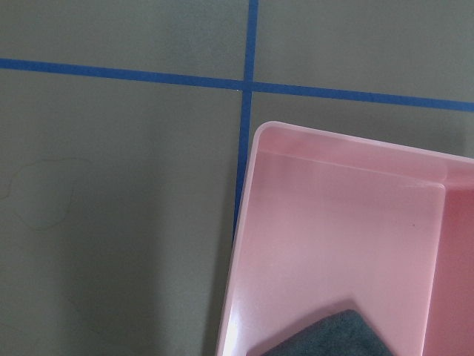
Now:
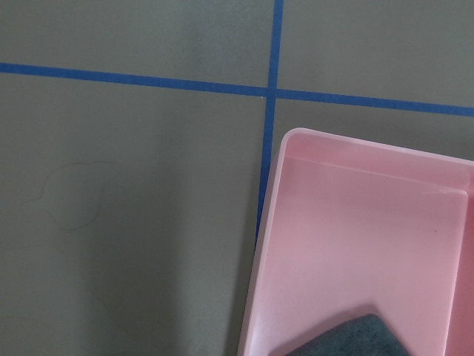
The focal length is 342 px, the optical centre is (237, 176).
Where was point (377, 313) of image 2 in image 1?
[356, 308]
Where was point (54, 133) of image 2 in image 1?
[20, 129]
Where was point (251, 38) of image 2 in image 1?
[226, 30]
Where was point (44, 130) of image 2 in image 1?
[9, 125]
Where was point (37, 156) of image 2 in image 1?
[2, 153]
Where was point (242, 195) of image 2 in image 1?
[218, 191]
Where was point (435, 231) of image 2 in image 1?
[413, 225]
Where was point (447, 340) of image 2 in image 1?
[426, 334]
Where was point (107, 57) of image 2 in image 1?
[76, 49]
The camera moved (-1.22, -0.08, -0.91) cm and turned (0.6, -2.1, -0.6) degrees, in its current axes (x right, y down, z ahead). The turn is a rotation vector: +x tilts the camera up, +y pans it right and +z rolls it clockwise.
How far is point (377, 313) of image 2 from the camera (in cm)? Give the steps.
In image 1: (356, 308)
Lens distortion: small
With the camera's turn undone = (356, 308) rotated by (-0.6, 2.1, 0.6) degrees = (369, 315)
Disparity in x = 369 − 377 = -8 px, too small to triangulate
Depth by eye ≈ 37.0 cm
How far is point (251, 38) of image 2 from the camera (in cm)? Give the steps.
In image 1: (226, 30)
Lens distortion: small
With the camera's turn undone = (226, 30) rotated by (-0.6, 2.1, 0.6) degrees = (240, 34)
Disparity in x = 240 − 251 = -11 px
Pixels from centre = 240 − 237 = 3 px
Depth = (focal length × move right − pixels from centre × move ahead) ÷ disparity = (342 × (-1.22) − 3 × (-0.91)) ÷ (-11) = (-417.24 − (-2.73)) ÷ (-11) = -414.51 ÷ (-11) = 37.7 cm
